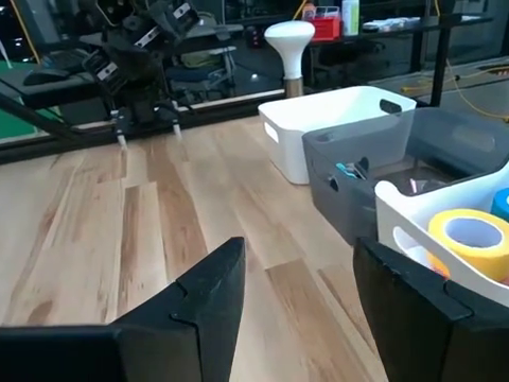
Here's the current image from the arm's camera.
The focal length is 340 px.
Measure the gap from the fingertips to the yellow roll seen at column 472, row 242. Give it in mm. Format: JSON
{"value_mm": 207}
